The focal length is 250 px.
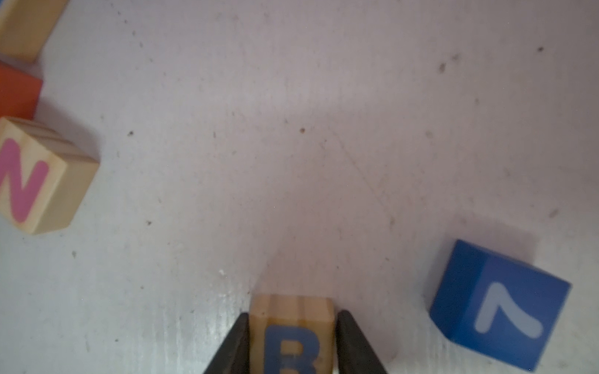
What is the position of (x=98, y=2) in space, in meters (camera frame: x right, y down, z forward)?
(-0.078, -0.067, 0.094)

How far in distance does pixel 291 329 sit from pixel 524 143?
0.103m

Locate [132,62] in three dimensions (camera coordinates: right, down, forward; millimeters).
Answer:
(-65, -45, 95)

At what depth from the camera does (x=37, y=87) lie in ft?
0.321

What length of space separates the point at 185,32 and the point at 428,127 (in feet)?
0.318

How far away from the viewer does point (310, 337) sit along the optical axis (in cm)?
8.2

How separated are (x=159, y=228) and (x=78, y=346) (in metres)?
0.063

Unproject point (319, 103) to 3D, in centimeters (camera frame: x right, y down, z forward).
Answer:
(0.7, -2.9, 9.3)

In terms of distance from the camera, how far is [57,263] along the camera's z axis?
105 mm

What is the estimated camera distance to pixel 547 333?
0.263 feet

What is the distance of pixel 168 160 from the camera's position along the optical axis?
0.098 metres

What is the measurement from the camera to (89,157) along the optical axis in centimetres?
10.0

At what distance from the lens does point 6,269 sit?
10.6 cm

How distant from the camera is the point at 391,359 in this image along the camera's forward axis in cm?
9.9

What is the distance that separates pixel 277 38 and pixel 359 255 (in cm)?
8.3

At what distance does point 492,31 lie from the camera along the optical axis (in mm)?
87

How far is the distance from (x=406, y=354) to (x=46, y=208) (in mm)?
146

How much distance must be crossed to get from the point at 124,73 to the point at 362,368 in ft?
0.412
